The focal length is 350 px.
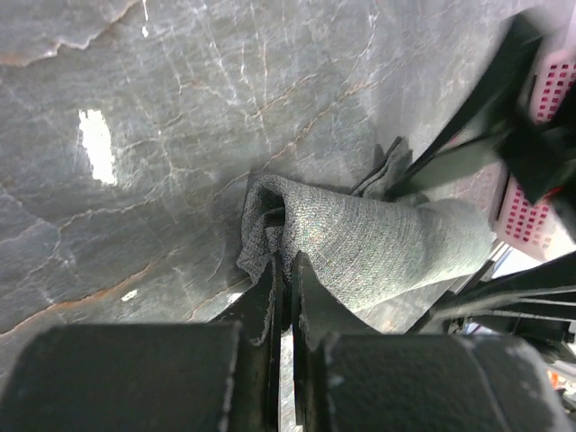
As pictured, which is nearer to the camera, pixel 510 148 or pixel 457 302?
pixel 457 302

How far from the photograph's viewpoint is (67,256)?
0.110m

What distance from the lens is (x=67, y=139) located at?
0.333 ft

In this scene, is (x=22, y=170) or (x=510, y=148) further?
(x=510, y=148)

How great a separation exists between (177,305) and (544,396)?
137 mm

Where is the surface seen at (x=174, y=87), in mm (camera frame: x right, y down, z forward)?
(-41, -45, 120)

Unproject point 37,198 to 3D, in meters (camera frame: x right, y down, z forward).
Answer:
(-0.073, -0.005, 0.100)

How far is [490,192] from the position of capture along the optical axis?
19.17 inches

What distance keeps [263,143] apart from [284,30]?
0.048 m

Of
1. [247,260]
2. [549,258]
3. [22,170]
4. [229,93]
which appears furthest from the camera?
[549,258]

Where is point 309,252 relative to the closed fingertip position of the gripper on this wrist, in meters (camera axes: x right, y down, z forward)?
(0.009, -0.003, 0.012)

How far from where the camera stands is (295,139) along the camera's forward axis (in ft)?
0.563

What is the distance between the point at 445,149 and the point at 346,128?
2.52 inches

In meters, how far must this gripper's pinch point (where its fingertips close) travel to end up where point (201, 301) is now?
0.043

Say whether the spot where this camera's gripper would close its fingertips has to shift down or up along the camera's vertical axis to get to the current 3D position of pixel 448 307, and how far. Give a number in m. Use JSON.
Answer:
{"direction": "down", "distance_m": 0.032}

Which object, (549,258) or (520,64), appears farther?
(549,258)

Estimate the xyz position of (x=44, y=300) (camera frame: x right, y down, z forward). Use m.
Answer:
(-0.077, 0.026, 0.109)

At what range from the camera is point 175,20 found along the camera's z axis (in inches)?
4.51

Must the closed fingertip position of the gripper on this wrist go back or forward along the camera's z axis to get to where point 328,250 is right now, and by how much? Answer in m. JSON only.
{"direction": "forward", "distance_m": 0.021}

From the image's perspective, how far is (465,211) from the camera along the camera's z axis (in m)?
0.280

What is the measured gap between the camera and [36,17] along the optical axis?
89 millimetres

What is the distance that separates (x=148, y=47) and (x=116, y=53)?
0.011m

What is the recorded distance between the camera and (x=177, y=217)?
5.33 inches

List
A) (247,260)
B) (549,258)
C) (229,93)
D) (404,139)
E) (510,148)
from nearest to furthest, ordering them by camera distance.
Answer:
(229,93) → (247,260) → (510,148) → (404,139) → (549,258)

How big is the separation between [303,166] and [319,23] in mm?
67

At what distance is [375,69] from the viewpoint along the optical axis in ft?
0.673

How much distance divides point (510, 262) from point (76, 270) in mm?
751
